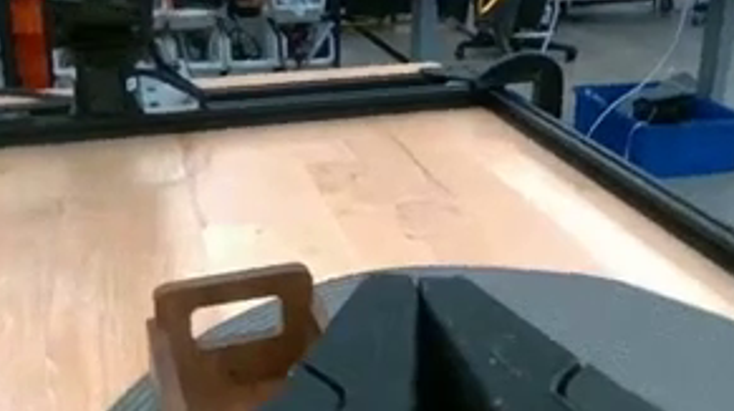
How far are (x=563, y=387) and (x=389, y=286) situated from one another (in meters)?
0.031

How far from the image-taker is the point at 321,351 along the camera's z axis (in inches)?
3.16

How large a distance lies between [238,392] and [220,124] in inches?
15.85

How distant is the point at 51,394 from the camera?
377mm

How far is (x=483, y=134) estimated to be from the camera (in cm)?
72.6

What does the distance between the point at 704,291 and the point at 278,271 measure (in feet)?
0.883

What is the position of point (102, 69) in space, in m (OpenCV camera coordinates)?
(-0.228, -0.117, 0.690)

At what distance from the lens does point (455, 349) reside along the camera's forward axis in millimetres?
84

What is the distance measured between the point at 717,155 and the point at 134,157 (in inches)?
95.23

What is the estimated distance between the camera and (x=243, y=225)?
549 millimetres

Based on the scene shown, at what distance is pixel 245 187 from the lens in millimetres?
608

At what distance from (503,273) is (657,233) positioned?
129 mm

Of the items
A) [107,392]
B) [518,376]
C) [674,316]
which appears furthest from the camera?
[674,316]

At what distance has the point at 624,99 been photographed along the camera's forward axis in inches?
104.93

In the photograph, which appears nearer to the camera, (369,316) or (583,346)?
(369,316)

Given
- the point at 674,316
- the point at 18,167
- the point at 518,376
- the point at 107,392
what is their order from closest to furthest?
1. the point at 518,376
2. the point at 107,392
3. the point at 674,316
4. the point at 18,167

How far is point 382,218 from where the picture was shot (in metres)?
0.569

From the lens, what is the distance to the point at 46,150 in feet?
2.190

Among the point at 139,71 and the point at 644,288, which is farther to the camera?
the point at 139,71

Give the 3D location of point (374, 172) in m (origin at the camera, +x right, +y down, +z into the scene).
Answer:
(0.005, -0.026, 0.641)

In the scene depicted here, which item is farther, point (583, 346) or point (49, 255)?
point (49, 255)

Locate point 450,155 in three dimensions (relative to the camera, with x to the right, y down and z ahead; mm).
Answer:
(68, -42, 679)

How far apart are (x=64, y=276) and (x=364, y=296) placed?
1.393 feet
